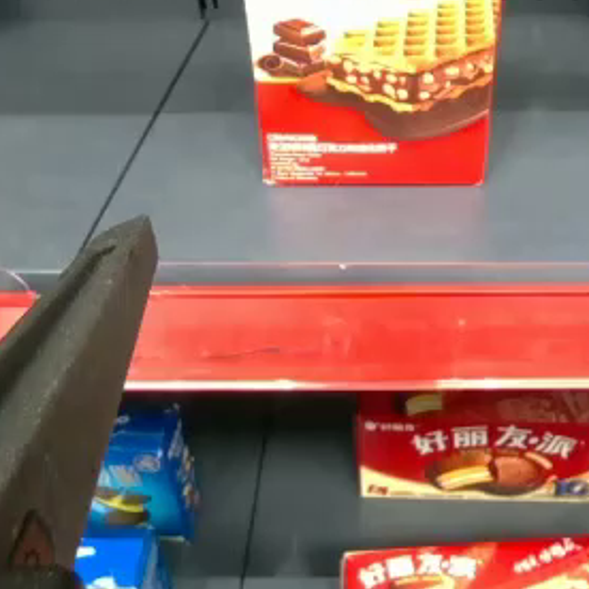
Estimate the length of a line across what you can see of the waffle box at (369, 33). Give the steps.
Actual span ≈ 10.4 cm
Edges: (250, 33), (496, 33)
Span in pixels = 496 - 250 = 246 px
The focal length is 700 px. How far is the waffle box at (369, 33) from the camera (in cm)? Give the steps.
Distance = focal length * actual span / span in pixels = 700 * 10.4 / 246 = 29.6 cm
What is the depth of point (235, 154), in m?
0.356
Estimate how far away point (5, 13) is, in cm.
50.0
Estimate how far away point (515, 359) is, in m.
0.283
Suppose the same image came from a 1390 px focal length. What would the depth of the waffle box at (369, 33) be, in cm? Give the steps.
Distance = focal length * actual span / span in pixels = 1390 * 10.4 / 246 = 58.8 cm
